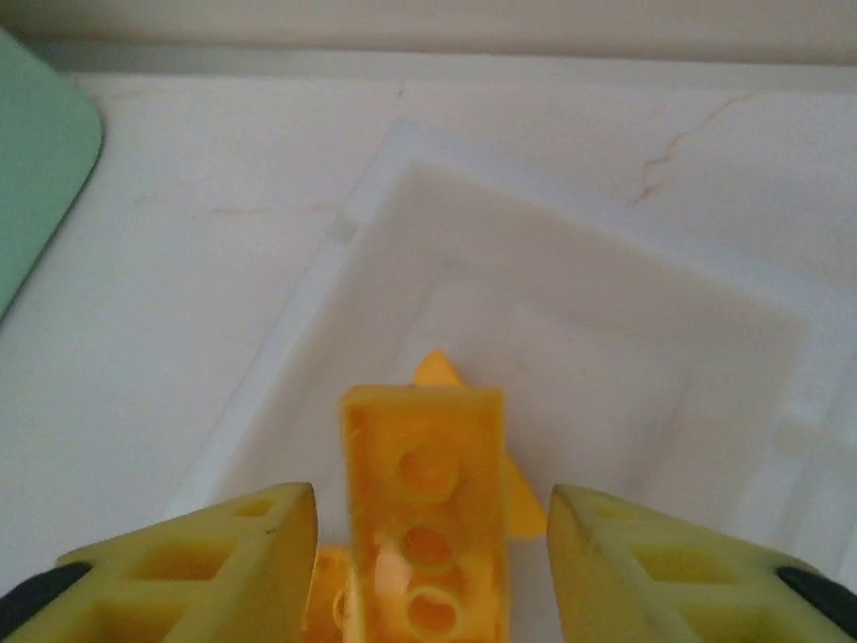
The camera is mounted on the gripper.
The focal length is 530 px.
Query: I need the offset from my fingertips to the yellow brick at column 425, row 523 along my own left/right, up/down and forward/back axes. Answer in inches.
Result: Left: 0.1 inches, down: 0.4 inches, forward: 0.2 inches
